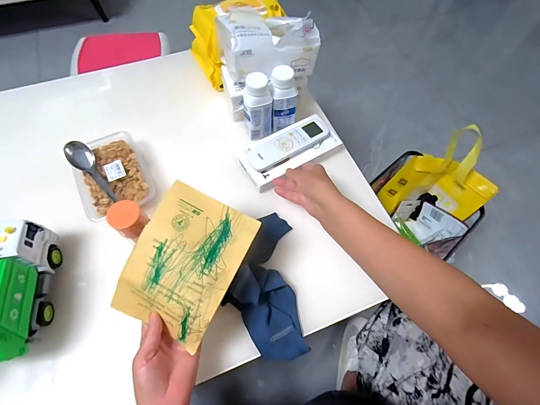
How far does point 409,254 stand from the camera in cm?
35.0

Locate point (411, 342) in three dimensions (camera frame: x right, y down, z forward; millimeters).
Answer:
(232, 229, 485)

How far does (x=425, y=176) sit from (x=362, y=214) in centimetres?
37.4

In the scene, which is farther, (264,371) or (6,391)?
(264,371)

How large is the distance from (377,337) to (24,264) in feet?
2.00

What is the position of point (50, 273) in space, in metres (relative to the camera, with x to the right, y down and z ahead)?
(-0.338, 0.109, 0.457)

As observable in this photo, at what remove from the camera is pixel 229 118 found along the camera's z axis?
0.66 m

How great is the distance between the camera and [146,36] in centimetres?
94.1

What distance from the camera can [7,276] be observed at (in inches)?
15.05

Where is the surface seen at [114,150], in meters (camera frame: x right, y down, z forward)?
(-0.292, -0.097, 0.555)

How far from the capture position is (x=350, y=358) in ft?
2.44

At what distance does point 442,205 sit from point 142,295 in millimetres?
708

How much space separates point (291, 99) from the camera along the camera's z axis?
0.55 metres

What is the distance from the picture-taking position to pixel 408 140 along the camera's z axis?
1.19 metres

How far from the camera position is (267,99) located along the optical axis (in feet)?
1.73

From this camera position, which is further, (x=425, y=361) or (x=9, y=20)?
(x=9, y=20)

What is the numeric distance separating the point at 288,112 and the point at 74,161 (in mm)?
394

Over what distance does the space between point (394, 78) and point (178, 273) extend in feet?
4.25

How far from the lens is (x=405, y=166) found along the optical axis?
69.4cm

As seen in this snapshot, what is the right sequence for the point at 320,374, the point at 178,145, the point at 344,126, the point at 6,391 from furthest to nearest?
the point at 344,126
the point at 320,374
the point at 178,145
the point at 6,391

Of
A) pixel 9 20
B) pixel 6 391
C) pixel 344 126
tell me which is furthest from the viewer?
pixel 9 20

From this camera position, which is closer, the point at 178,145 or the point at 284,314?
the point at 284,314

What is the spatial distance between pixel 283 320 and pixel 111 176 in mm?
381
